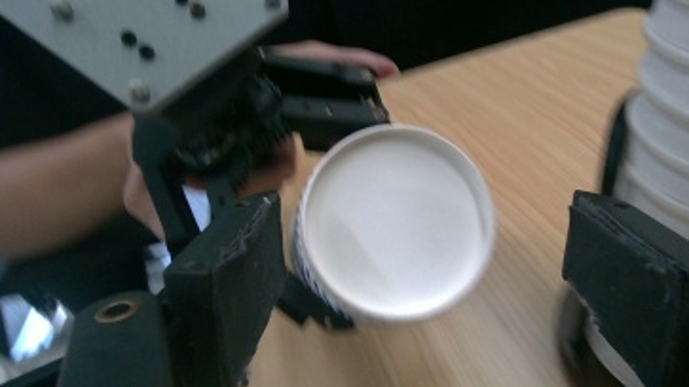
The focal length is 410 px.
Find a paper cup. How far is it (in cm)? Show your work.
Position in the image: (395, 217)
Edges: (338, 308), (452, 144)
Apparent size = sqrt((452 - 338)^2 + (308 - 144)^2) = 200 px
Real size: about 7.1 cm
Distance = focal length * real size / apparent size = 410 * 7.1 / 200 = 14.6 cm
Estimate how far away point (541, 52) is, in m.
0.522
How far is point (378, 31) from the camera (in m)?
1.227
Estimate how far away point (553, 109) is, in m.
0.409
